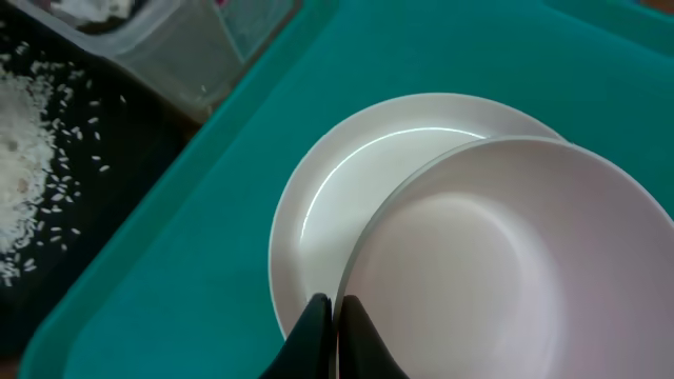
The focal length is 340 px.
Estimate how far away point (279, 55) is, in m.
0.239
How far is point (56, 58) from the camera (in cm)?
26.9
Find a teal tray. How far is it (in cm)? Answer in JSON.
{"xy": [162, 315], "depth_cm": 20.5}
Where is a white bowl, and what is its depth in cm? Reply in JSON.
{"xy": [509, 274], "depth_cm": 13.6}
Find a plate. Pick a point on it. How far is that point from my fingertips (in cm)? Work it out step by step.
Where the fingertips would meet: pixel (333, 313), depth ≈ 9.5 cm
Plate: pixel (413, 126), depth ≈ 20.9 cm
Forward = object depth - fingertip depth = 20.9 - 9.5 = 11.4 cm
Right of the fingertips ≈ 4.9 cm
Down from the fingertips ≈ -7.2 cm
Straight-line distance = √(forward² + right² + down²) = √(11.4² + 4.9² + (-7.2)²) = 14.3 cm
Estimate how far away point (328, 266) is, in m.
0.198
